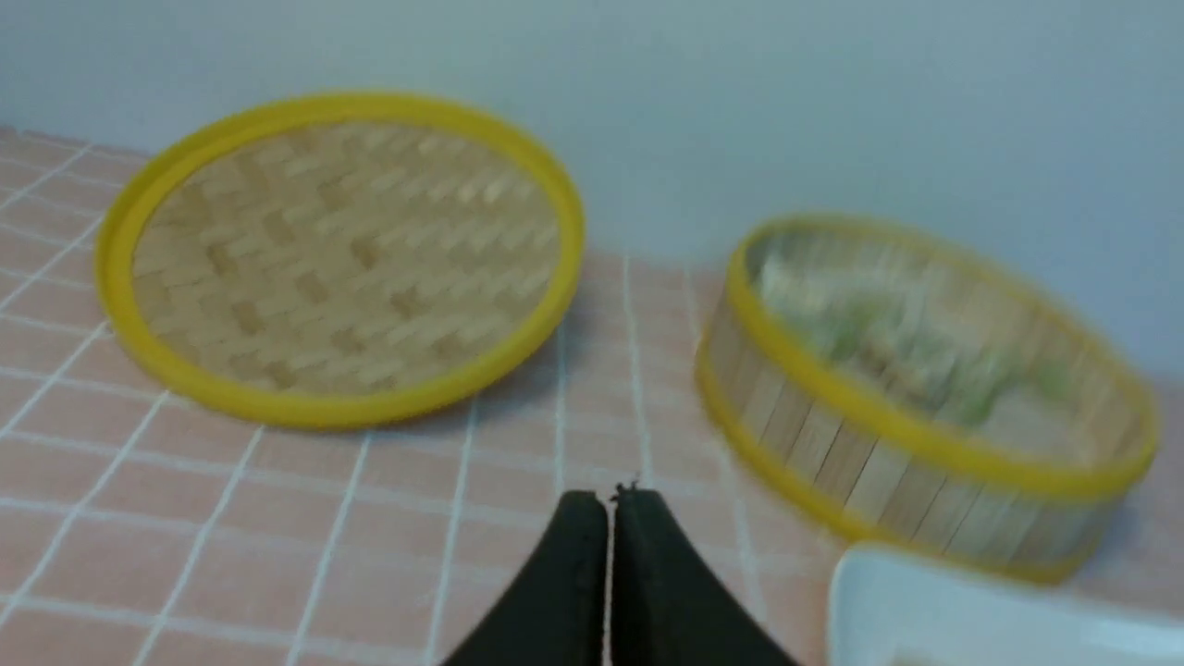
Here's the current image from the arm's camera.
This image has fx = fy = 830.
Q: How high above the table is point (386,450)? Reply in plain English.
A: It's 0.0 cm up.
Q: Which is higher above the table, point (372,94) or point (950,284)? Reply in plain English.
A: Point (372,94) is higher.
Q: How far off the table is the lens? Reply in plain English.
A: The camera is at 26.8 cm.
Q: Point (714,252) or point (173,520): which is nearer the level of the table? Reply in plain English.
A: It's point (173,520).
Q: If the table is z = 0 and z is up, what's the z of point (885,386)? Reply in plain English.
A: Its height is 3.5 cm.
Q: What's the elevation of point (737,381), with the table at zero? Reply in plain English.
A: It's 3.7 cm up.
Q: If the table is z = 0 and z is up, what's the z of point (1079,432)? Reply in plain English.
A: Its height is 3.7 cm.
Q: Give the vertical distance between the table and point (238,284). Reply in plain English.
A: Its height is 1.6 cm.
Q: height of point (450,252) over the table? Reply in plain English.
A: It's 4.1 cm up.
